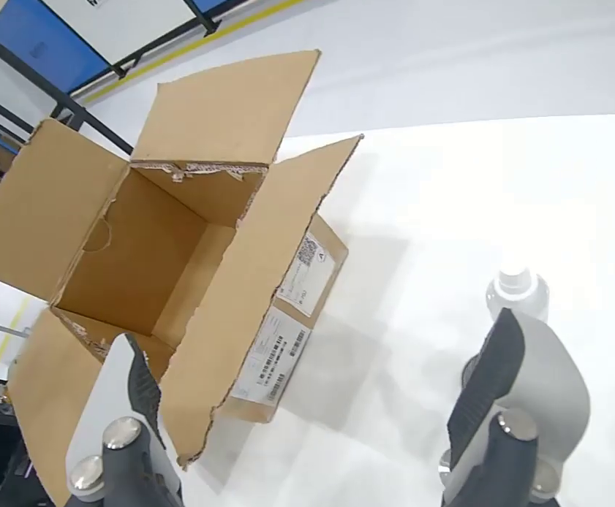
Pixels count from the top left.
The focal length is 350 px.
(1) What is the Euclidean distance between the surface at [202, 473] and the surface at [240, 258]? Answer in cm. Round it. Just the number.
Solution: 29
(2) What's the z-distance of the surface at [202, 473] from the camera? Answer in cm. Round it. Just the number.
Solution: 41
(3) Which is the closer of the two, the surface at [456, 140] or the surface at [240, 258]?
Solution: surface at [240, 258]
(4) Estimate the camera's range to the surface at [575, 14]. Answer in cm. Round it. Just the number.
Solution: 120
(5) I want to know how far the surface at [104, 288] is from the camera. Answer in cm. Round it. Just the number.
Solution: 55
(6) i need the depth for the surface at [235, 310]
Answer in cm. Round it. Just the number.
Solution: 26
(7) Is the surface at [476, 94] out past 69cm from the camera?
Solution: Yes.
